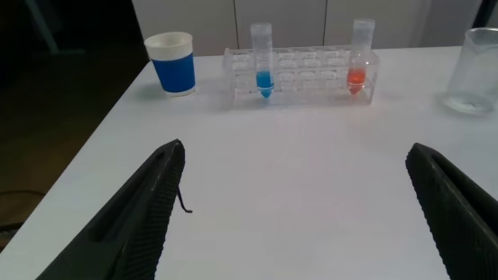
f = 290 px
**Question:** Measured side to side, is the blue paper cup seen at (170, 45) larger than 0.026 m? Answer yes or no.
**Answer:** yes

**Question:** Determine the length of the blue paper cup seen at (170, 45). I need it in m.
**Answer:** That's around 0.109 m.

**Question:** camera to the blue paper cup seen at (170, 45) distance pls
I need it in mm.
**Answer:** Looks like 456 mm.

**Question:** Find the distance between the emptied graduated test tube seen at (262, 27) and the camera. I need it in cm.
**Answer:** The camera is 43.0 cm from the emptied graduated test tube seen at (262, 27).

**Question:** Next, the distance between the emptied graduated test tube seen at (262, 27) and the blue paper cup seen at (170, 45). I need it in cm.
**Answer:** That's roughly 14.8 cm.

